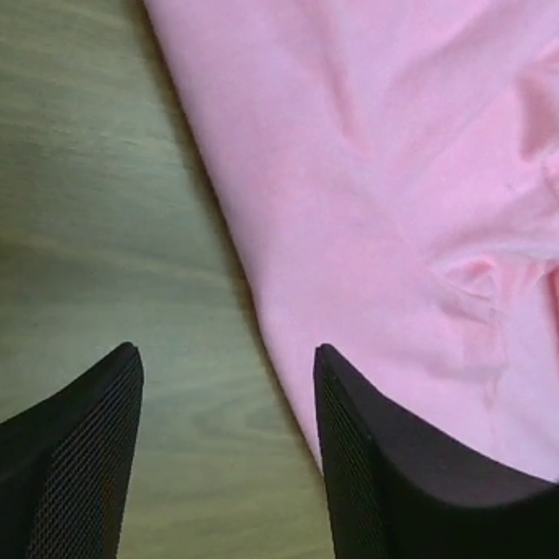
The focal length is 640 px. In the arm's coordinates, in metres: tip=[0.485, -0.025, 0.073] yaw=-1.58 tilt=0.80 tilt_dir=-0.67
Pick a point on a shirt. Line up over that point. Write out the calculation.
Shirt: pixel (443, 156)
Where the gripper would land: (131, 286)
Offset right in the picture ≈ 0.130 m
Offset up in the picture ≈ 0.033 m
Picture right, in the arm's axes = (cos(yaw), sin(yaw)) = (cos(-1.58), sin(-1.58)) = (-0.009, -1.000)
Picture up, in the arm's axes = (-sin(yaw), cos(yaw)) = (1.000, -0.009)
Move = offset right × picture right + offset up × picture up = 0.130 × (-0.009, -1.000) + 0.033 × (1.000, -0.009) = (0.032, -0.130) m
Goal = tip + move = (0.485, -0.025) + (0.032, -0.130) = (0.517, -0.155) m
Distance to move = √(0.032² + (-0.130)²) = 0.134 m
Already lined up (within 0.02 m)? 0.134 ≥ 0.02, so no
